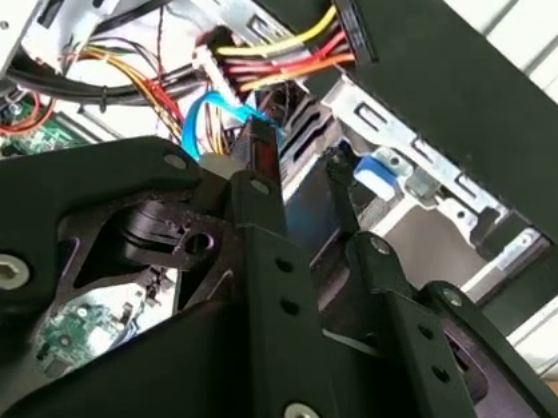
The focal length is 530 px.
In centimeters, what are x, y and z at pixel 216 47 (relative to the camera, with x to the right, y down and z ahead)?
(-2.0, -5.3, 17.2)

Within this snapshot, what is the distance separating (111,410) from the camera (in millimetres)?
62

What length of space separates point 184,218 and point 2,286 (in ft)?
0.151

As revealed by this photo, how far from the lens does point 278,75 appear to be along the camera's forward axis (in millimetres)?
169

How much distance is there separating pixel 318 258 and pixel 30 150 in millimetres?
289

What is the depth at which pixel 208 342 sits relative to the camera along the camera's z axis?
78 millimetres

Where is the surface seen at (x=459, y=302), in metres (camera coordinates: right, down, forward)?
(0.041, 0.021, 0.122)

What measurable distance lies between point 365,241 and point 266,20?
0.087 metres

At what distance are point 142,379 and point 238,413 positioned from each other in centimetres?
1.3

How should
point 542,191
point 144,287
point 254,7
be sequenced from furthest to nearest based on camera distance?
point 144,287, point 542,191, point 254,7

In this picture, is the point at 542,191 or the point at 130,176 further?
the point at 542,191

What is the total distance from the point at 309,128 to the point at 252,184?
15.0cm

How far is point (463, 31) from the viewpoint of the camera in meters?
0.170

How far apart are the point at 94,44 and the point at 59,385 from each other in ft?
1.012

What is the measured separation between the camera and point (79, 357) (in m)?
0.427

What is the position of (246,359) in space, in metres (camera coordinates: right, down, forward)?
(-0.005, 0.021, 0.073)

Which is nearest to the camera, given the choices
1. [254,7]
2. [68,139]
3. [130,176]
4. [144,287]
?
[130,176]

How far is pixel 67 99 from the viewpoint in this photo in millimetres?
281

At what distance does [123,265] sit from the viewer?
104 mm

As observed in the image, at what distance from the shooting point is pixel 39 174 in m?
0.086

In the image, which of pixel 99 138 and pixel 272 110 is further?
pixel 99 138

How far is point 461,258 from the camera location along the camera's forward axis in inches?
9.55

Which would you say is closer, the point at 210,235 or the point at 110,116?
the point at 210,235
